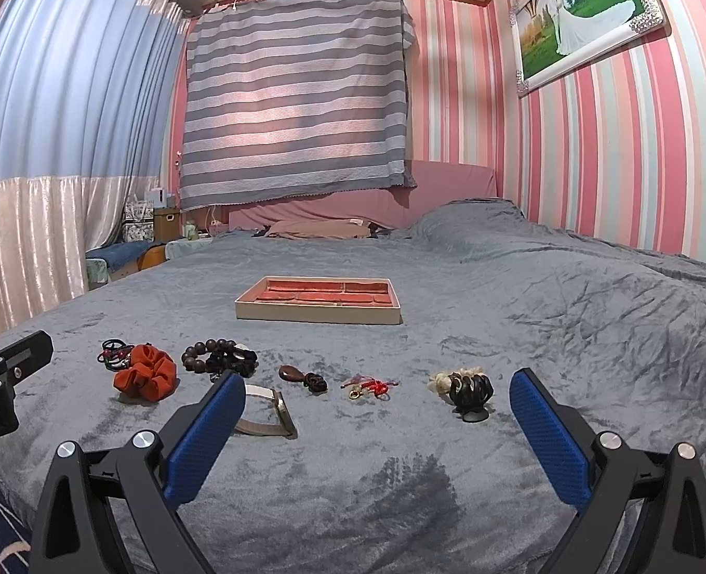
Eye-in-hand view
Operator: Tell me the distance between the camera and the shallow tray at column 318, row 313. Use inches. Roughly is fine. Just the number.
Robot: 24
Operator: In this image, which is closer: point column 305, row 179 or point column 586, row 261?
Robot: point column 586, row 261
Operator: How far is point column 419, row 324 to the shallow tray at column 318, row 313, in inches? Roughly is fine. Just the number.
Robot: 8
